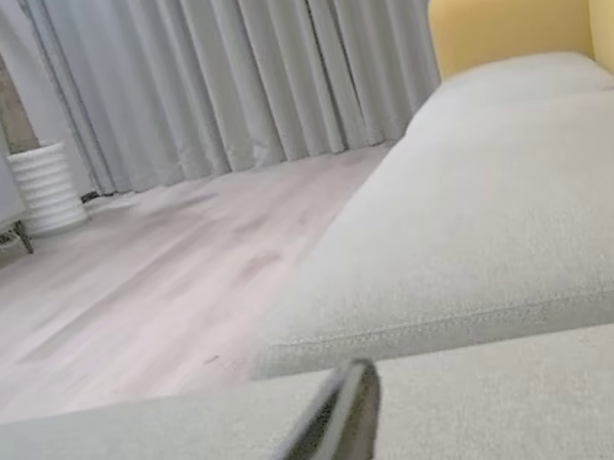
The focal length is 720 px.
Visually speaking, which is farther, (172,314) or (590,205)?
(172,314)

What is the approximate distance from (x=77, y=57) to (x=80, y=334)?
8.210ft

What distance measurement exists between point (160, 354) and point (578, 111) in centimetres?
105.4

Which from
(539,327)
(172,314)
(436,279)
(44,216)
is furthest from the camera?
(44,216)

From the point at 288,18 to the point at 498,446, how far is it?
3.751 metres

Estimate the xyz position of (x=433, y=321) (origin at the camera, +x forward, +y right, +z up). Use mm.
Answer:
(613, 106, -78)

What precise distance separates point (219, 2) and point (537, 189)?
3381 millimetres

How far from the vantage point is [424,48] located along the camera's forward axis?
3.740m

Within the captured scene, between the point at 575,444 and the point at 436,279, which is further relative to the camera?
the point at 436,279

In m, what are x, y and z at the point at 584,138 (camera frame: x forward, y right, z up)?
(0.993, 0.392, 0.137)

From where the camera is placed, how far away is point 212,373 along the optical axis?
1523 millimetres

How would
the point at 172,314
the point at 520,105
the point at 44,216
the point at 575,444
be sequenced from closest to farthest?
the point at 575,444 < the point at 520,105 < the point at 172,314 < the point at 44,216

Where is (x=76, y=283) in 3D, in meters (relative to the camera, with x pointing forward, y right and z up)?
(2.599, -0.728, -0.187)

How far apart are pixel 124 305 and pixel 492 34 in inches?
65.62

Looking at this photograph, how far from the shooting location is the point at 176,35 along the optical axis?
4.044 metres

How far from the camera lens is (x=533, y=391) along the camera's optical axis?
0.355 m

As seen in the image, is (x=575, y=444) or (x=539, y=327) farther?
(x=539, y=327)

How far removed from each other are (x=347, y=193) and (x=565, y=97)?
4.898ft

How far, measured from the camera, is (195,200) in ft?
11.685

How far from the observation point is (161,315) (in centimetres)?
199.6

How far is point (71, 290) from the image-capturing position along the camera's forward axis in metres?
2.500

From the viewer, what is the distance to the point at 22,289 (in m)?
2.711

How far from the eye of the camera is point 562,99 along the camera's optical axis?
1401 mm
